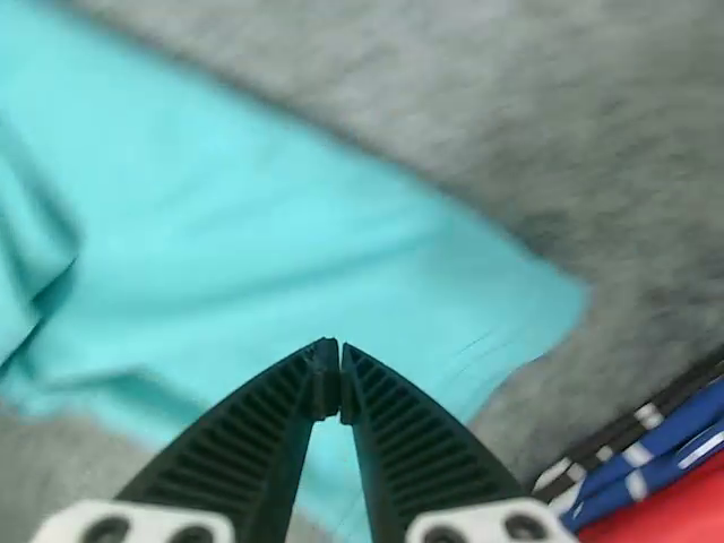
Between the spot at [198, 401] and the spot at [348, 120], the one closer to the camera is the spot at [348, 120].
Between the spot at [115, 298] and the spot at [232, 470], the one closer to the camera is the spot at [232, 470].
Between the spot at [309, 315] and the spot at [161, 476], the one closer to the camera is the spot at [161, 476].
In this image, the depth of the spot at [372, 134] is roughly 172 millimetres.
The spot at [309, 315] and the spot at [372, 134] are 72 millimetres apart.
The straight-line distance between the spot at [232, 470] and the spot at [115, 298] is 132 millimetres.
